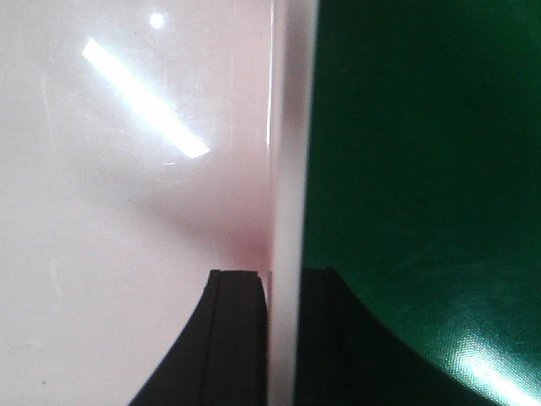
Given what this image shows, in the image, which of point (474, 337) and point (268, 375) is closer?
point (268, 375)

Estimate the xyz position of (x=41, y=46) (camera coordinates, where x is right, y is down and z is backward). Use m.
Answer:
(-0.077, -0.052, -0.150)

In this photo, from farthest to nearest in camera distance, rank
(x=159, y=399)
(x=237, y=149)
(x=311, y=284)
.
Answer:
(x=237, y=149) > (x=311, y=284) > (x=159, y=399)

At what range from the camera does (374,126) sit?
0.16 metres

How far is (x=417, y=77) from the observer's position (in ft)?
0.51

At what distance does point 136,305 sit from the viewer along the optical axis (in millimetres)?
173

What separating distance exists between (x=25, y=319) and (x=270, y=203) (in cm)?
10.4

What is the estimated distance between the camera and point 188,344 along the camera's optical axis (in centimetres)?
8.0

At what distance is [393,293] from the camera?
0.18 m

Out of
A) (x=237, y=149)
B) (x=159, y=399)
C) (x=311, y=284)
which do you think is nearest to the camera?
(x=159, y=399)

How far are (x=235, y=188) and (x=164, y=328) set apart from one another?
62 mm

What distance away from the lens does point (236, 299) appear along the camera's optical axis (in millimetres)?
94

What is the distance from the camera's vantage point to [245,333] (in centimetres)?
8.3

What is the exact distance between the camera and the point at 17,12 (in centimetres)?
15.1

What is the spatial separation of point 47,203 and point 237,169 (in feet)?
0.23

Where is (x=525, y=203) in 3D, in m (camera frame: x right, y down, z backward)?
(0.097, 0.000, -0.172)

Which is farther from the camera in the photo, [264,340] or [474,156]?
[474,156]

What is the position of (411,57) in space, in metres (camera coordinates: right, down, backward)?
(0.049, -0.050, -0.154)

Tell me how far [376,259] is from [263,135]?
6.7 cm

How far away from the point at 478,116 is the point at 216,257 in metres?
0.11

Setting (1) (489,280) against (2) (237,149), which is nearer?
(2) (237,149)

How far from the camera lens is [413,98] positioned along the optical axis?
159 millimetres

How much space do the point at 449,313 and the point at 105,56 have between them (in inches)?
6.36
